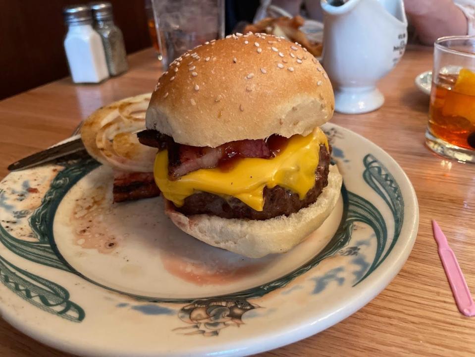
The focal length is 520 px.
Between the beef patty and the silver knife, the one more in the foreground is the beef patty.
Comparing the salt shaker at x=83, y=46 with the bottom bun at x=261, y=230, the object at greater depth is the salt shaker.
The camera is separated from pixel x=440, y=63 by 42 cm.
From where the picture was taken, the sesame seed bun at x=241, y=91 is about 30 cm away.
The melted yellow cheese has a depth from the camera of 30 cm.
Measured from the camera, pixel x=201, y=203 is 32 cm away.
